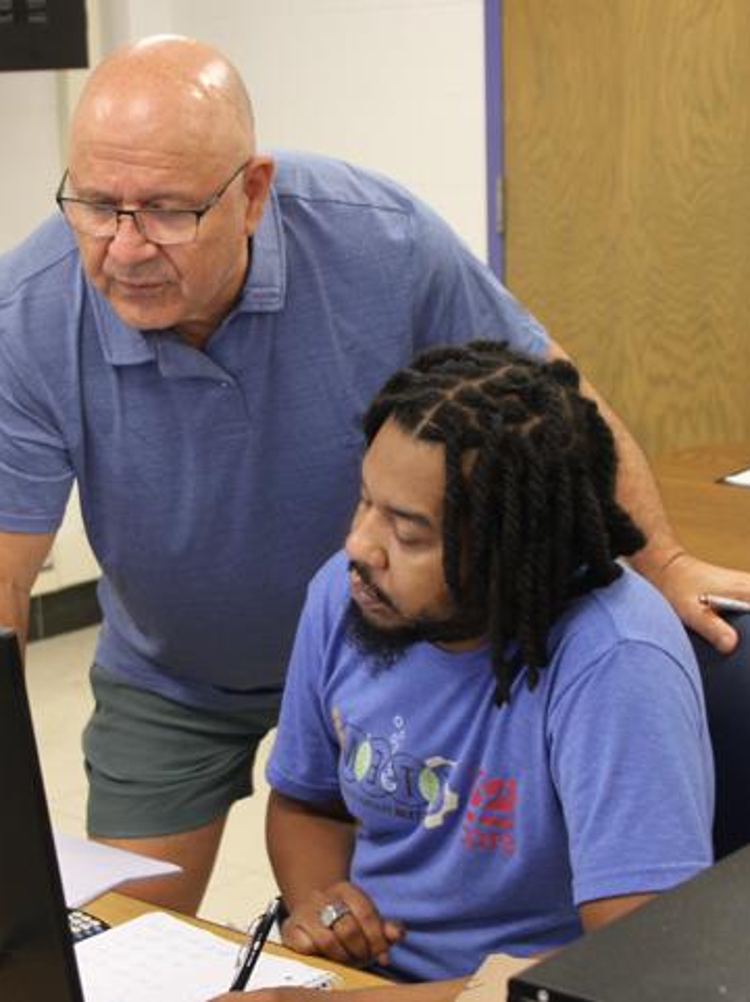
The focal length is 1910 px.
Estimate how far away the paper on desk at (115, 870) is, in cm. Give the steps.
Edge pixels: (60, 886), (179, 866)
Real span ≈ 11.2 cm
Span in pixels = √((179 - 60)² + (886 - 866)²) = 121 px
Depth = focal length × real span / span in pixels = 1910 × 11.2 / 121 = 176.8 cm
